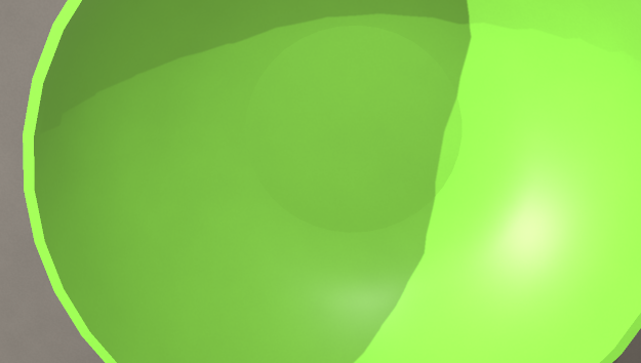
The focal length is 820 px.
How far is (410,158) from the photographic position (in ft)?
0.930

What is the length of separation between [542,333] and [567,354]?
0.041 feet

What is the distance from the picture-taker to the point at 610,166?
0.251 m

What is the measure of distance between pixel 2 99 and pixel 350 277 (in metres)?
0.137

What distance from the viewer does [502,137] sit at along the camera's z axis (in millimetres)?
277

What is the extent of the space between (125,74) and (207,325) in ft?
0.290

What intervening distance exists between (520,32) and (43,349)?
213 mm

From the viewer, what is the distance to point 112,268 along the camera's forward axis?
0.257 metres

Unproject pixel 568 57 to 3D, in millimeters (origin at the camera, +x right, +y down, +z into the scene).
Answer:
(75, -38, 249)

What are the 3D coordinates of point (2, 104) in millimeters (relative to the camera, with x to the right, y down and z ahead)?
(-110, -27, 283)

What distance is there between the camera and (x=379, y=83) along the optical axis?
0.274m

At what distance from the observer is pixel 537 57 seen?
0.257 meters

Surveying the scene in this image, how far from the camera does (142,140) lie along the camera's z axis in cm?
26.4

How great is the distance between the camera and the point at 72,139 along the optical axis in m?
0.239
